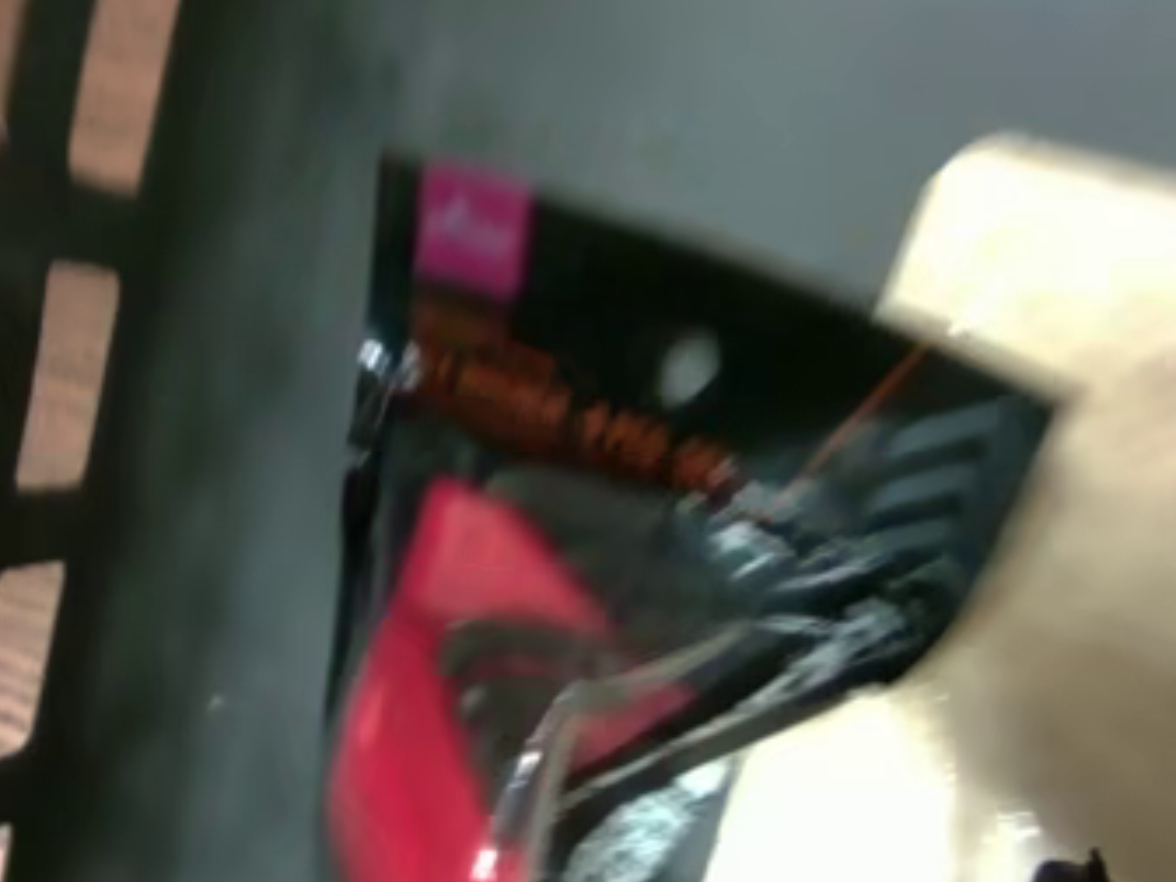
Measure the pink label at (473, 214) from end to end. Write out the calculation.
Real size ≈ 1.3 cm
Endpoints: (465, 283), (479, 172)
Apparent size = √((479 - 465)² + (283 - 172)²) = 112 px
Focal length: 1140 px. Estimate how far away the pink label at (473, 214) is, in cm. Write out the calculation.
Depth = focal length · real size / apparent size = 1140 · 1.3 / 112 = 13.2 cm
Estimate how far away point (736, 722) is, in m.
0.13
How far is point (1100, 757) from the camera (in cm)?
12.6
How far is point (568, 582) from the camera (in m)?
0.13
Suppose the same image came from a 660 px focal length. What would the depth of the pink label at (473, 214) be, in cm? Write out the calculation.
Depth = focal length · real size / apparent size = 660 · 1.3 / 112 = 7.7 cm
